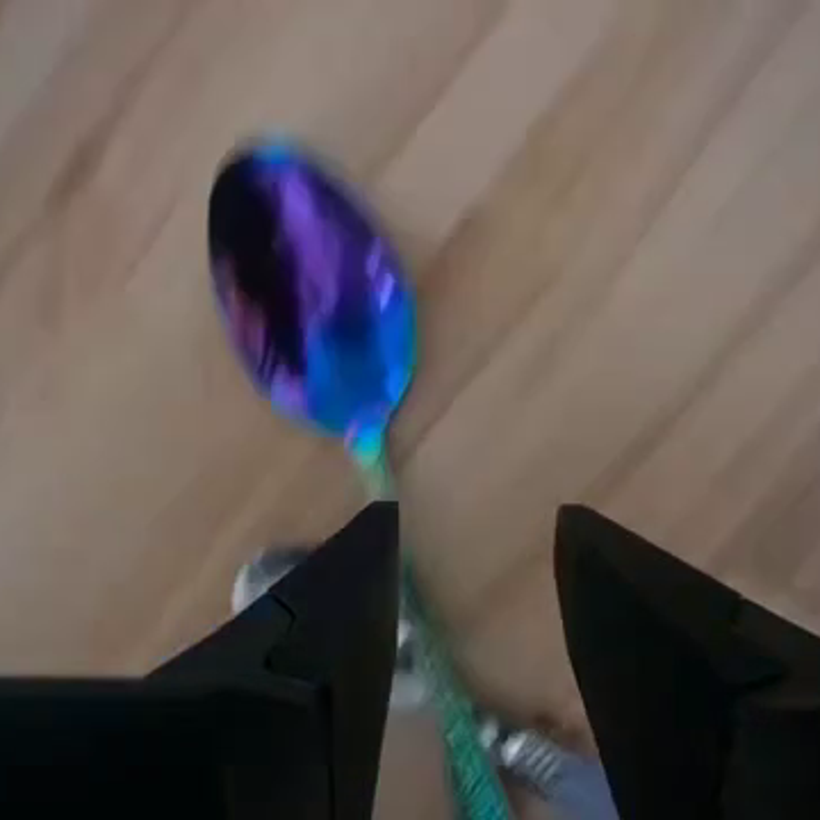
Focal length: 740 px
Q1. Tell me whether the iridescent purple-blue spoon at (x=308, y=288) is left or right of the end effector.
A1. Confirmed: left.

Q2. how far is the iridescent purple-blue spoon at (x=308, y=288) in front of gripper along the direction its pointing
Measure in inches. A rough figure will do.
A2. 2 inches more.

